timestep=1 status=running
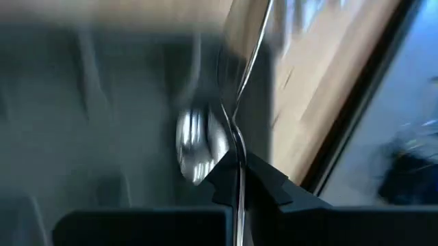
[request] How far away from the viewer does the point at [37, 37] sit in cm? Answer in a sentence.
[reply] In camera coordinates, the point at [37, 37] has a depth of 13.6 centimeters.
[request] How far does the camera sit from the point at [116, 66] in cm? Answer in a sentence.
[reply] The range from the camera to the point at [116, 66] is 15.9 centimeters.
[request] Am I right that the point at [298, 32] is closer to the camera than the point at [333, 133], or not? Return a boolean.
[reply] True
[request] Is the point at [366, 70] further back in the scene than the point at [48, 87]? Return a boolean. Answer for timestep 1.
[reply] True
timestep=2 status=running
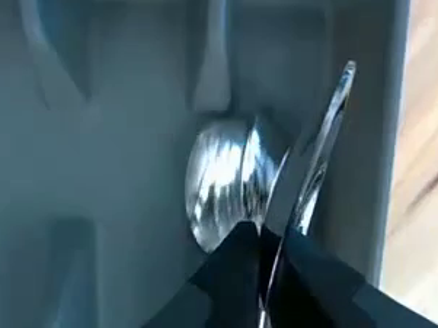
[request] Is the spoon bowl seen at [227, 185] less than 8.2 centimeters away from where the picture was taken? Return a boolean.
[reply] False
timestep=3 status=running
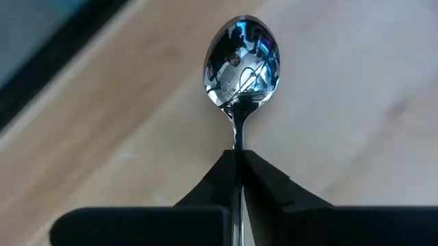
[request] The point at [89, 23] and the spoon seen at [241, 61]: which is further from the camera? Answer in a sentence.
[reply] In this photo, of the point at [89, 23] and the spoon seen at [241, 61], the more distant one is the point at [89, 23].
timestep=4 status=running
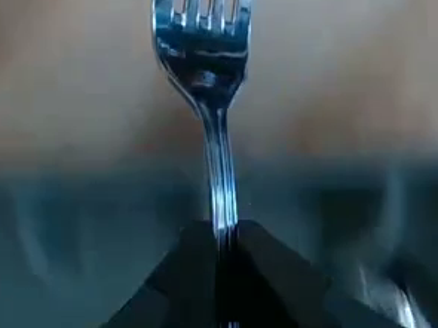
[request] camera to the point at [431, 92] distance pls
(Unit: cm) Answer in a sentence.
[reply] Relative to the camera, the point at [431, 92] sits at a depth of 20.3 centimeters.
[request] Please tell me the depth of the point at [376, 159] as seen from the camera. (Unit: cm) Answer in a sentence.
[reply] Relative to the camera, the point at [376, 159] sits at a depth of 20.5 centimeters.
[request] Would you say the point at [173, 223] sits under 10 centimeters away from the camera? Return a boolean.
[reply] False
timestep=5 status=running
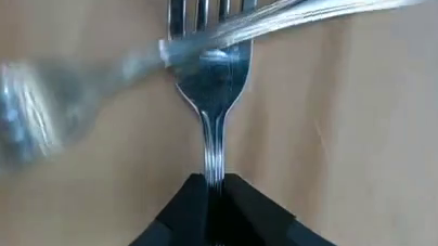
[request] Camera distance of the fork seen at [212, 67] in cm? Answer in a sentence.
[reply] The camera is separated from the fork seen at [212, 67] by 11.3 centimeters.
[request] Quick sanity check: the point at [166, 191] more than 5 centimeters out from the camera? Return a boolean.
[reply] True
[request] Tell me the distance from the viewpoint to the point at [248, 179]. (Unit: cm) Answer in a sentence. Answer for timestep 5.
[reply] From the lens, the point at [248, 179] is about 11.3 centimeters away.
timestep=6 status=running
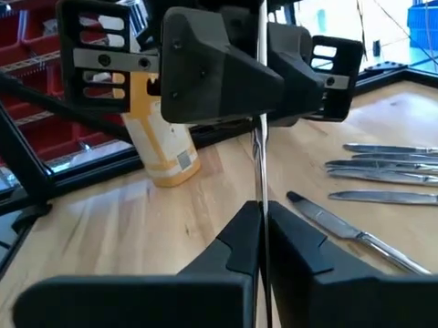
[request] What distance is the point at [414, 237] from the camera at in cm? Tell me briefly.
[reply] The depth of the point at [414, 237] is 26.2 centimeters.
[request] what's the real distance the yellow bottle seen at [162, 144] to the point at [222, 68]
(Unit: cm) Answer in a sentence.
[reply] The vector from the yellow bottle seen at [162, 144] to the point at [222, 68] has a length of 30.5 centimeters.
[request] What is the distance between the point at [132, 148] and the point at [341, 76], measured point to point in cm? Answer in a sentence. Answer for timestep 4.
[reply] The distance from the point at [132, 148] to the point at [341, 76] is 8.9 centimeters.
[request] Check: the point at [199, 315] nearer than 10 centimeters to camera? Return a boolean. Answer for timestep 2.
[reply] True
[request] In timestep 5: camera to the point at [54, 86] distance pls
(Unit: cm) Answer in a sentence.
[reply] From where the picture was taken, the point at [54, 86] is about 10.5 centimeters away.
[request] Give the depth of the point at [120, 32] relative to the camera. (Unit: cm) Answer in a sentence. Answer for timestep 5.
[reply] The estimated depth of the point at [120, 32] from the camera is 11.0 centimeters.
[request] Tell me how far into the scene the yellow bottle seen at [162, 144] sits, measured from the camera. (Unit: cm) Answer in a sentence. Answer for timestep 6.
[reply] Measured from the camera, the yellow bottle seen at [162, 144] is 42.5 centimeters away.
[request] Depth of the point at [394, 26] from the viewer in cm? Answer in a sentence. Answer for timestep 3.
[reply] Looking through the camera, the point at [394, 26] is about 10.7 centimeters away.
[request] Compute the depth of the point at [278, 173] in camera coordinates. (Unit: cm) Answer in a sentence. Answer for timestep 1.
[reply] As far as I can tell, the point at [278, 173] is 7.8 centimeters from the camera.
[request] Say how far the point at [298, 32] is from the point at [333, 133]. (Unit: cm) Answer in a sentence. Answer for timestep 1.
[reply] Going straight from the point at [298, 32] to the point at [333, 133] covers 14.2 centimeters.
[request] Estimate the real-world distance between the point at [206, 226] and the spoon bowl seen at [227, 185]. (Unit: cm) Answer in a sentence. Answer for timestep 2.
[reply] A string stretched from the point at [206, 226] to the spoon bowl seen at [227, 185] would measure 2.0 centimeters.
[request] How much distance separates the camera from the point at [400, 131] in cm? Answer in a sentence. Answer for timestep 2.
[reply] Relative to the camera, the point at [400, 131] sits at a depth of 20.5 centimeters.
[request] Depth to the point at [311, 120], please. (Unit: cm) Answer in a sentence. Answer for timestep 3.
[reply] The point at [311, 120] appears at a camera distance of 10.7 centimeters.
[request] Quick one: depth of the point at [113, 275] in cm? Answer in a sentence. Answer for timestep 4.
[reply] The camera is separated from the point at [113, 275] by 20.1 centimeters.
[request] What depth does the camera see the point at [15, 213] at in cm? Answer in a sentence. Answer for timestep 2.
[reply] Relative to the camera, the point at [15, 213] sits at a depth of 20.7 centimeters.
